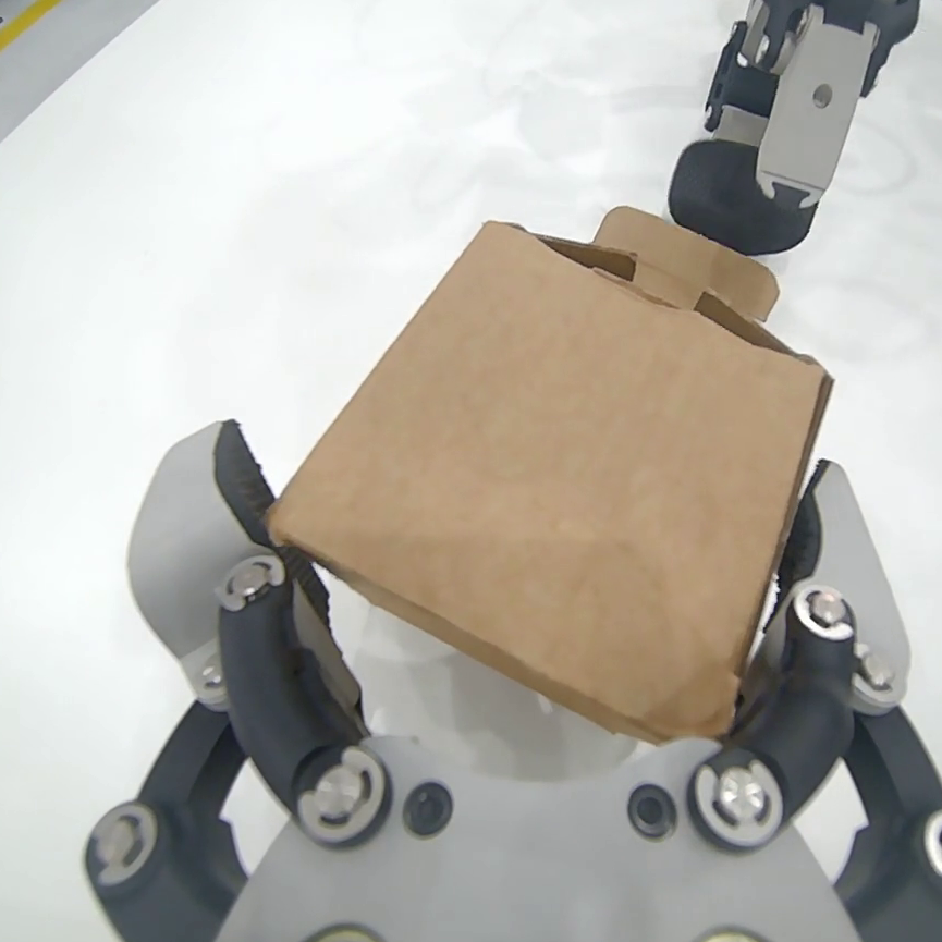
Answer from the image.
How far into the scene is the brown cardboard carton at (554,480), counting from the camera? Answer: Depth: 0.091 m.
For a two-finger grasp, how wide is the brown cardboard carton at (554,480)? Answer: Somewhere near 0.081 m.
